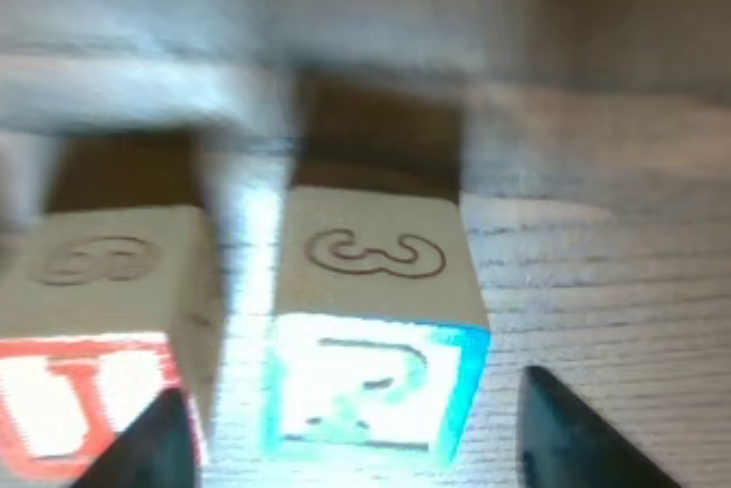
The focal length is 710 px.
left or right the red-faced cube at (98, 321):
Left.
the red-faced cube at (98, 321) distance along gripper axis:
0.008 m.
